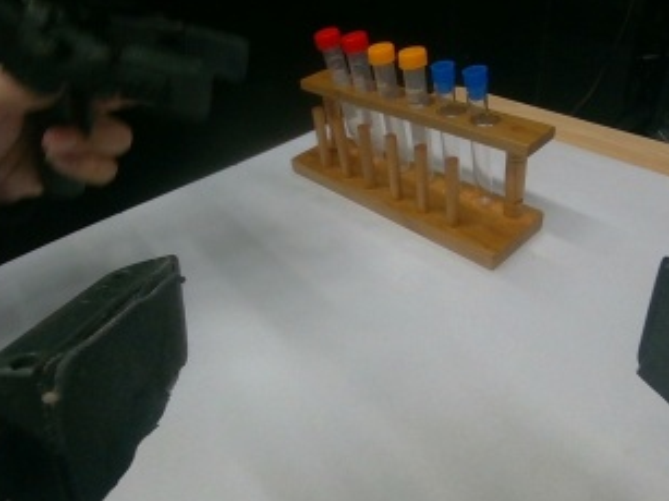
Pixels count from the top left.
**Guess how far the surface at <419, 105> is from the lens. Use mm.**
364 mm

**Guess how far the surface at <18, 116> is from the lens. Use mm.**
281 mm

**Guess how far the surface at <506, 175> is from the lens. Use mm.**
343 mm

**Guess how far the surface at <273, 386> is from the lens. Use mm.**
286 mm

